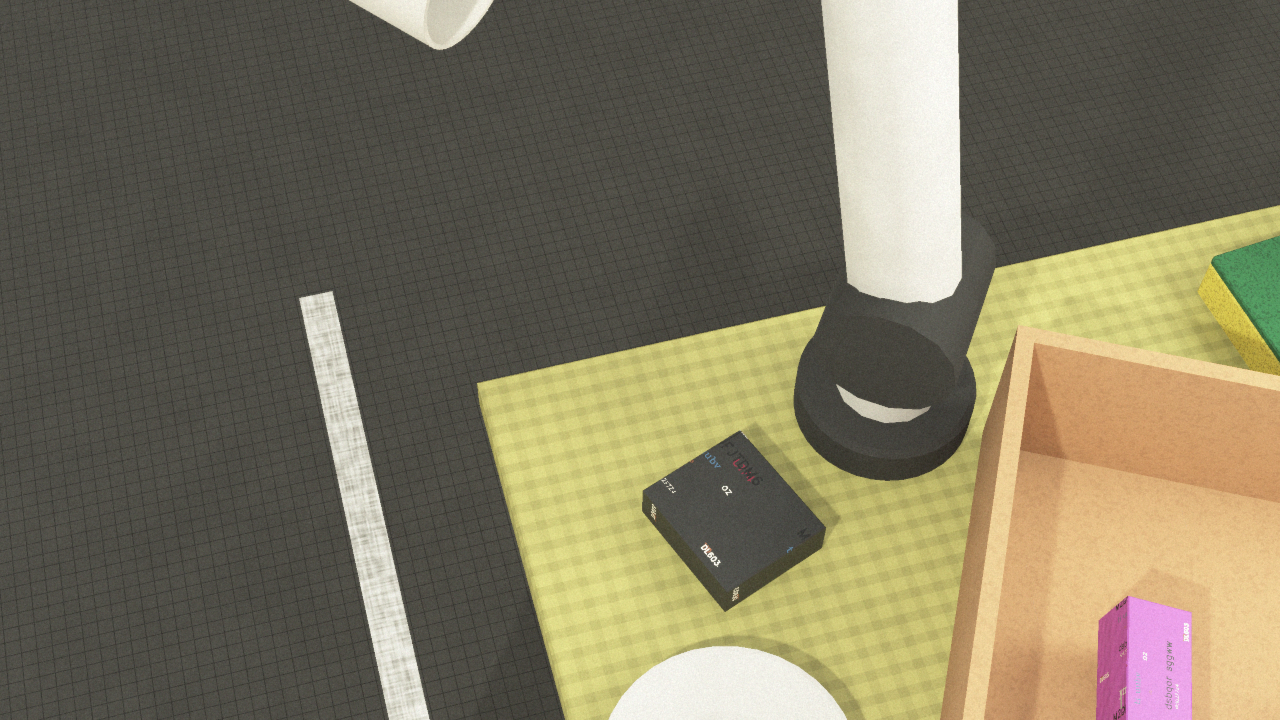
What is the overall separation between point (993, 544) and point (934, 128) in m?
0.232

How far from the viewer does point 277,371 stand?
84.06 inches

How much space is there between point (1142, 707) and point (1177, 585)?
13.4 centimetres

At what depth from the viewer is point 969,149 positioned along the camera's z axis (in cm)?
234.9

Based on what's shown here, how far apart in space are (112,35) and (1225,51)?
1529mm

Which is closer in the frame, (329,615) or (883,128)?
(883,128)

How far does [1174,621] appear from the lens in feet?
3.334

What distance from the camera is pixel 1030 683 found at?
105.7 cm

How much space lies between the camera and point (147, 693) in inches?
74.90

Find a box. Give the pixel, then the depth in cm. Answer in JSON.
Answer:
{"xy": [733, 520], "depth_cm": 108.7}

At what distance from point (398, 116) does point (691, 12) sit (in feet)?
1.442

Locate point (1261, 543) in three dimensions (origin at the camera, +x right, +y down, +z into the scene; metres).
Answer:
(0.388, 0.115, 1.112)

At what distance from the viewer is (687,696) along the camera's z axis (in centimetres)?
104.1

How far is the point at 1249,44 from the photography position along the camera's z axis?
2.464 metres

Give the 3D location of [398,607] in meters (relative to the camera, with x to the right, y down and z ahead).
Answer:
(-0.129, 0.133, 0.954)

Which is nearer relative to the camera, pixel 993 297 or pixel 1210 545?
pixel 1210 545

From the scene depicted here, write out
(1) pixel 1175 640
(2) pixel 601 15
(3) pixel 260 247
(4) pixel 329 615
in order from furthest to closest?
(2) pixel 601 15, (3) pixel 260 247, (4) pixel 329 615, (1) pixel 1175 640

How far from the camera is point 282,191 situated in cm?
229.0
